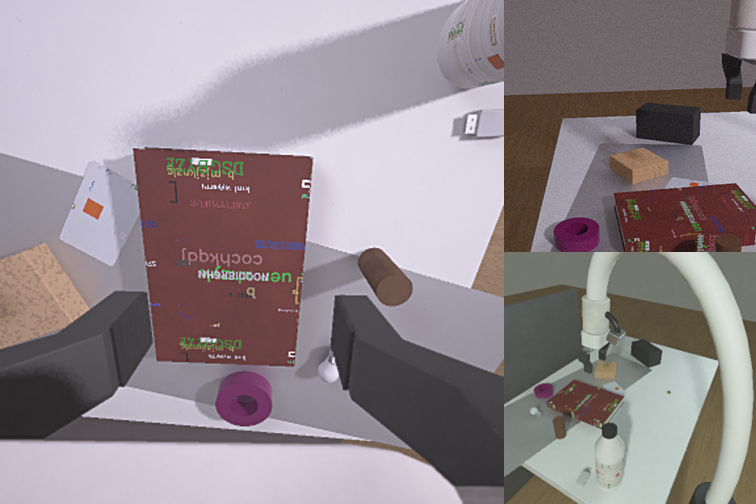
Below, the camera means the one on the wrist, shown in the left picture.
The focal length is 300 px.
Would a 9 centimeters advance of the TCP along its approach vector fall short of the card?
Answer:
yes
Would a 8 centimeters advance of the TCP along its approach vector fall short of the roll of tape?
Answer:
yes
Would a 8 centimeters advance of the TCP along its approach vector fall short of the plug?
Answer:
yes
